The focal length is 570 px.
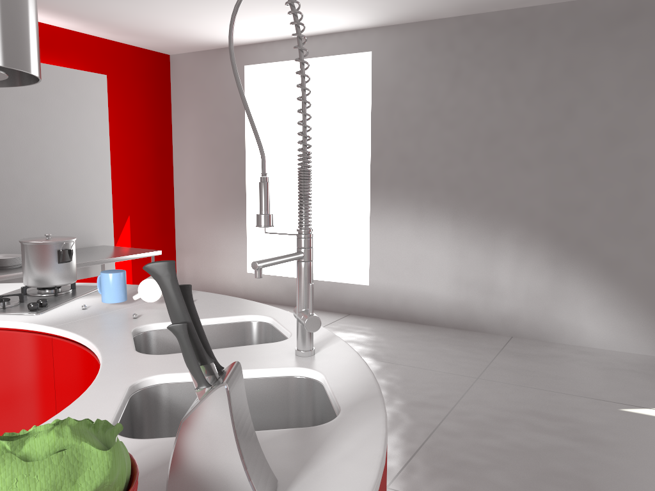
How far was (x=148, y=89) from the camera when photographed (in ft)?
19.4

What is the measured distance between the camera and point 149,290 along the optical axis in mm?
1860

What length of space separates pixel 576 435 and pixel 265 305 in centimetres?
193

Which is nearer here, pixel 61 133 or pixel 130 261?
pixel 61 133

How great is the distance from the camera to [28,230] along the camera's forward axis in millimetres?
4532

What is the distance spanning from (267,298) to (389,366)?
7.20ft

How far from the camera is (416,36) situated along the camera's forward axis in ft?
15.7

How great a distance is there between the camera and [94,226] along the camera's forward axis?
200 inches

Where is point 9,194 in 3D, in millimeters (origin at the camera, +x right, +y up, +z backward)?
(-2454, 398, -4383)

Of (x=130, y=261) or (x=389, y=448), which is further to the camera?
(x=130, y=261)

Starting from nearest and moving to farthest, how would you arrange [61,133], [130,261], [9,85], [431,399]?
[9,85]
[431,399]
[61,133]
[130,261]

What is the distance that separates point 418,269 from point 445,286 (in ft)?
0.93

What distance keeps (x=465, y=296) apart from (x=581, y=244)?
1.01m

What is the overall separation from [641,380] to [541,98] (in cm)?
216

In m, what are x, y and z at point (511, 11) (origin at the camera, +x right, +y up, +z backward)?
(1.43, 1.82, -4.40)

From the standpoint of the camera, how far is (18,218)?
4.46 meters

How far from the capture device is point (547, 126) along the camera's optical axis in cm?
436

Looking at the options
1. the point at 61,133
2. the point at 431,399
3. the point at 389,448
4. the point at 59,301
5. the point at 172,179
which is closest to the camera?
the point at 59,301

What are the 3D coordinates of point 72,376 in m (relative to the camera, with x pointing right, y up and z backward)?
(-0.72, -0.37, -1.60)

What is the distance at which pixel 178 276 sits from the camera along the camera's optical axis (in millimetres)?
6422

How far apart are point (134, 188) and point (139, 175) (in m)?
0.15

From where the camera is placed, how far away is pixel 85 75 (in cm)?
490

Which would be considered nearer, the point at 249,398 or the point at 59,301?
the point at 249,398
